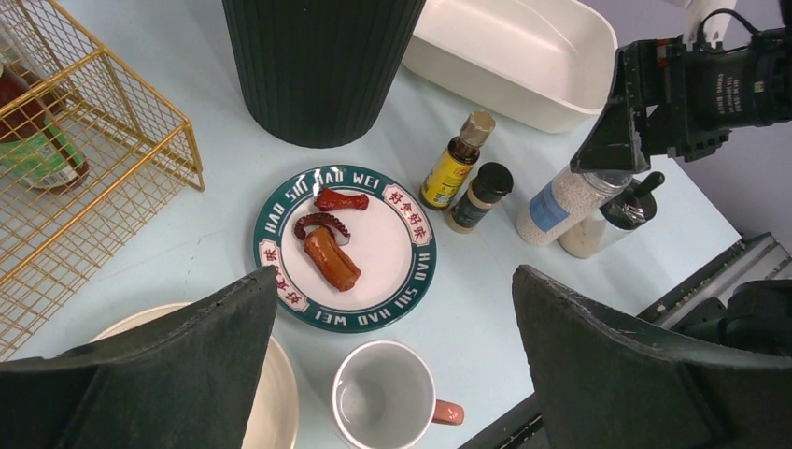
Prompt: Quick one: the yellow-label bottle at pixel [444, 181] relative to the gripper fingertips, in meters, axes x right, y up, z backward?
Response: (0.053, 0.069, -0.314)

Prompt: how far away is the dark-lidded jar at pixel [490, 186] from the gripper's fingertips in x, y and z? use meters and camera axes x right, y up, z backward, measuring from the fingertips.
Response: (0.098, 0.060, -0.274)

